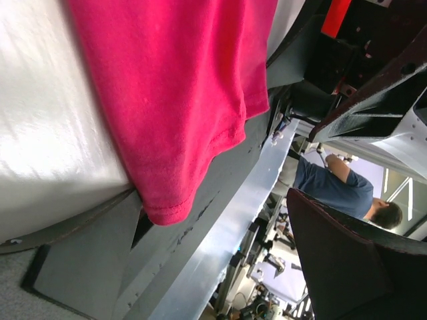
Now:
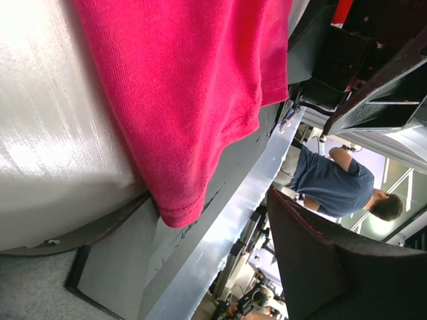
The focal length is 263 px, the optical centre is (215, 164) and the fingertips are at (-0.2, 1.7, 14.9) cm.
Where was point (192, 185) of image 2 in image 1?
[180, 189]
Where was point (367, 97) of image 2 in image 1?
[350, 110]
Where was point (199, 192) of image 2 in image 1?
[187, 195]
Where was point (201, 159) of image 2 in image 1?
[190, 167]
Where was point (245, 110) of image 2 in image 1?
[231, 123]
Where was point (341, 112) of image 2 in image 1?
[325, 122]
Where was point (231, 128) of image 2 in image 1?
[219, 139]
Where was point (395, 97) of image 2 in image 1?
[380, 109]
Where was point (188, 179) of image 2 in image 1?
[176, 183]
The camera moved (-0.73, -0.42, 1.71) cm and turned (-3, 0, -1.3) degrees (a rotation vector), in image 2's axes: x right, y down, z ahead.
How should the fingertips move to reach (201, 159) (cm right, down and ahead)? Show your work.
Same point in image 1: (190, 167)
Lens distortion: small
With the camera's turn undone = (190, 167) rotated by (3, 0, 1.3) degrees = (190, 153)
Shift in x = 190 - 201 = -11 px
Pixels from centre = 190 - 215 = -25 px
Depth = (focal length · move right - pixels from centre · move ahead) / shift = (263 · (-0.73) - (-25) · 1.71) / (-11) = (-191.99 - (-42.75)) / (-11) = -149.24 / (-11) = 13.6 cm
Right of the camera = (x - centre x) · depth / focal length = (201 - 215) · 13.6 / 263 = -0.7 cm
Down from the camera = (y - centre y) · depth / focal length = (159 - 164) · 13.6 / 263 = -0.3 cm
From the fingertips = (right, down, depth) - fingertips = (-0.7, -0.3, 13.6) - (-0.2, 1.7, 14.9) = (-0.5, -2.0, -1.3) cm
Between the fingers? no
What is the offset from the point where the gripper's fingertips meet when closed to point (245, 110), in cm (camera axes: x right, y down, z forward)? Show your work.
Same point in image 1: (231, 123)
Lens distortion: small
With the camera's turn undone = (231, 123) rotated by (3, 0, 1.3) degrees = (232, 109)
Shift in x = 232 - 245 = -13 px
Pixels from centre = 232 - 215 = 17 px
Depth = (focal length · move right - pixels from centre · move ahead) / shift = (263 · (-0.73) - 17 · 1.71) / (-13) = (-191.99 - 29.07) / (-13) = -221.06 / (-13) = 17.0 cm
Right of the camera = (x - centre x) · depth / focal length = (245 - 215) · 17.0 / 263 = 1.9 cm
Down from the camera = (y - centre y) · depth / focal length = (110 - 164) · 17.0 / 263 = -3.5 cm
From the fingertips = (right, down, depth) - fingertips = (1.9, -3.5, 17.0) - (-0.2, 1.7, 14.9) = (2.1, -5.2, 2.1) cm
Between the fingers? no
